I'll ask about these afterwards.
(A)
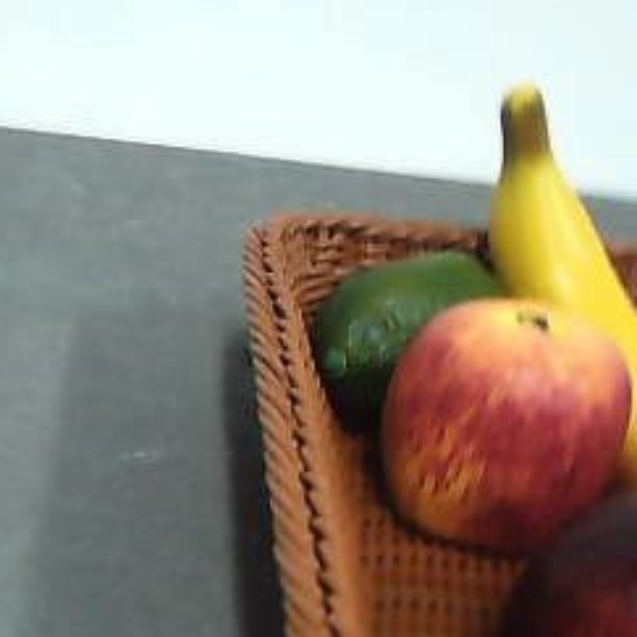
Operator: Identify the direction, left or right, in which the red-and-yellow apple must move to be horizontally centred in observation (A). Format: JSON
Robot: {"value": "left"}
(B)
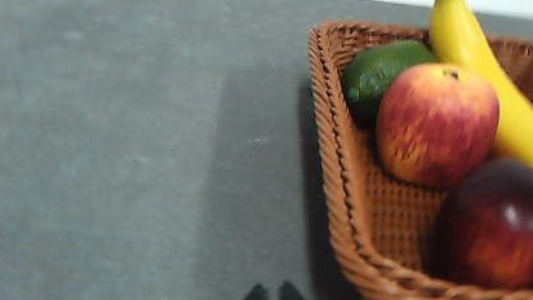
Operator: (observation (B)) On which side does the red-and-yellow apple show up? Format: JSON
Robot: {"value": "right"}
